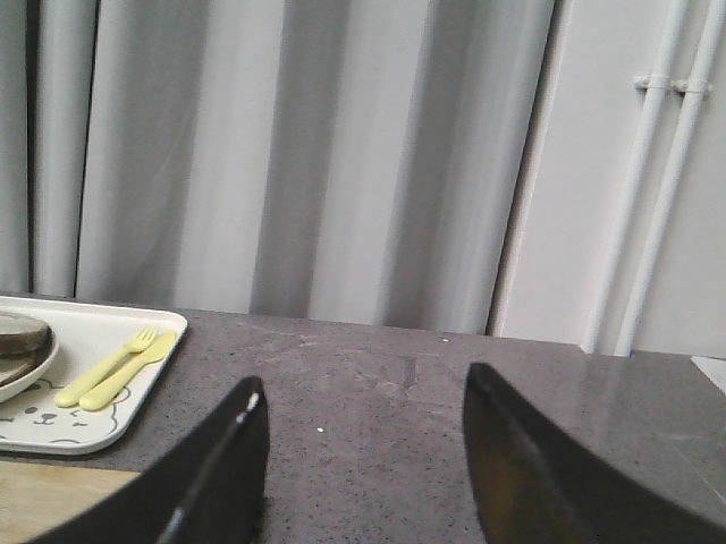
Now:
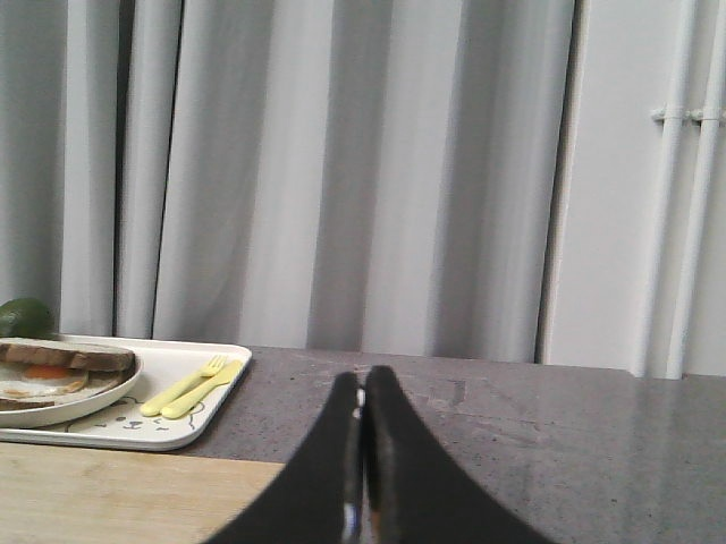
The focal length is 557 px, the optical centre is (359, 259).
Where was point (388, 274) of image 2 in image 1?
[341, 237]
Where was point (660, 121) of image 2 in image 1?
[643, 90]
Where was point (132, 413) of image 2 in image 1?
[45, 402]
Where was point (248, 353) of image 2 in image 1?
[184, 321]
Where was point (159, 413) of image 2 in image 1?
[77, 402]
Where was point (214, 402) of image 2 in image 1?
[142, 388]
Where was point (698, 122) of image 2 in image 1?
[681, 94]
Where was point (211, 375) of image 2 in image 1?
[140, 351]
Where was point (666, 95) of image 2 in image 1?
[652, 63]
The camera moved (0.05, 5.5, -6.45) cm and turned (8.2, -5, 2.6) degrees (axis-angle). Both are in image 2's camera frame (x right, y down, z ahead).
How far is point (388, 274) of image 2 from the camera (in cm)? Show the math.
In image 1: (341, 237)
Lens distortion: small
With the camera's turn undone = (341, 237) rotated by (-8.2, 5, -2.6) degrees = (391, 317)
Shift in y = 317 - 274 = 43 px
Pixels from centre = 317 - 259 = 58 px
Depth = (focal length * move down - pixels from centre * move ahead) / shift = (557 * 5.5 - 58 * (-6.45)) / 43 = (3063.5 - (-374.1)) / 43 = 3437.6 / 43 = 79.9 cm
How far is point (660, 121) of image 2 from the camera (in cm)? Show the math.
In image 1: (643, 90)
Lens distortion: small
With the camera's turn undone = (643, 90) rotated by (-8.2, 5, -2.6) degrees = (689, 154)
Shift in y = 154 - 121 = 33 px
Pixels from centre = 154 - 259 = -105 px
Depth = (focal length * move down - pixels from centre * move ahead) / shift = (557 * 5.5 - (-105) * (-6.45)) / 33 = (3063.5 - 677.25) / 33 = 2386.25 / 33 = 72.3 cm
